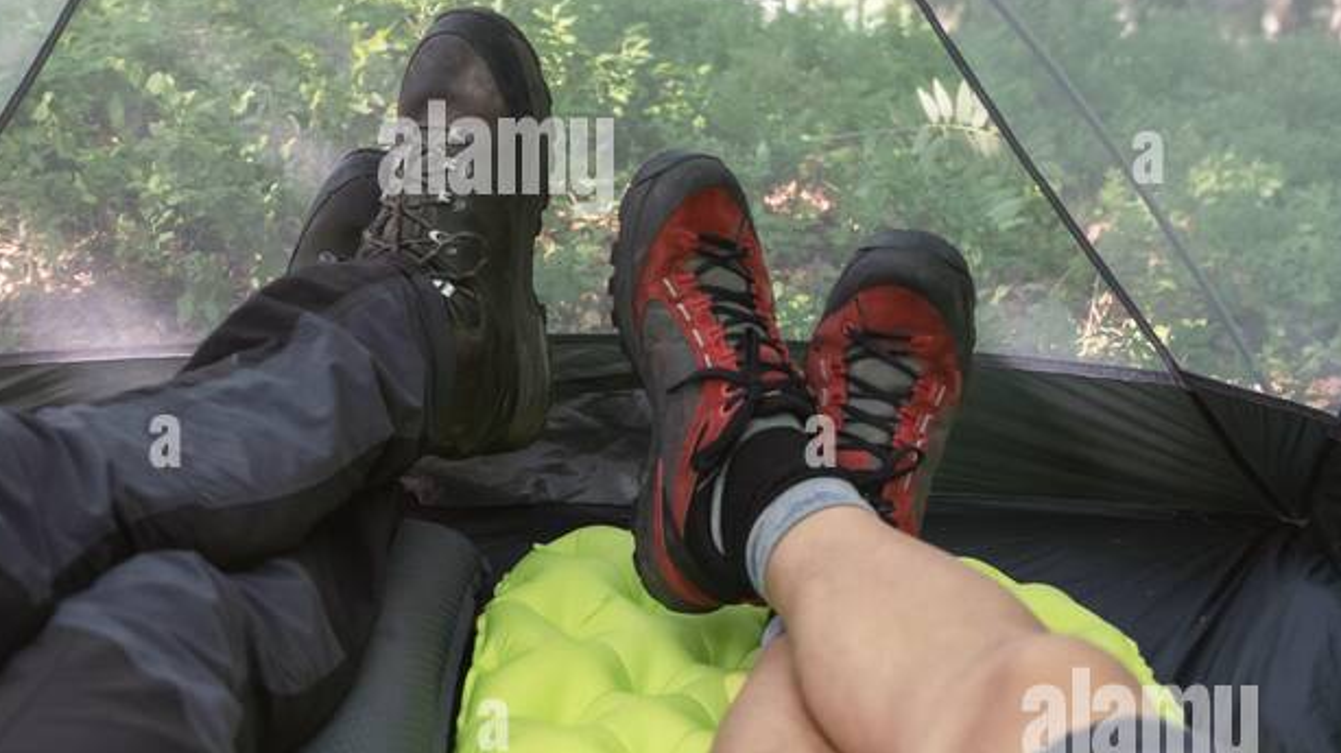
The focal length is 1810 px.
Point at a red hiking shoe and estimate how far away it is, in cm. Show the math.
Pixel: (697, 369)
Edges: (693, 153), (704, 607)
Apparent size = √((704 - 693)² + (607 - 153)²) = 454 px
Real size ≈ 28.1 cm
Depth = focal length × real size / apparent size = 1810 × 28.1 / 454 = 112.0 cm
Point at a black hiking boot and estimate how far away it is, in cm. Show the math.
Pixel: (475, 219)
Edges: (457, 9), (492, 446)
Apparent size = √((492 - 457)² + (446 - 9)²) = 438 px
Real size ≈ 29.5 cm
Depth = focal length × real size / apparent size = 1810 × 29.5 / 438 = 121.9 cm
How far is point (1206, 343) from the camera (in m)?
1.161
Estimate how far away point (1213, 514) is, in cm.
116.7
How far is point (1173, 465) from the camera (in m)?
1.175
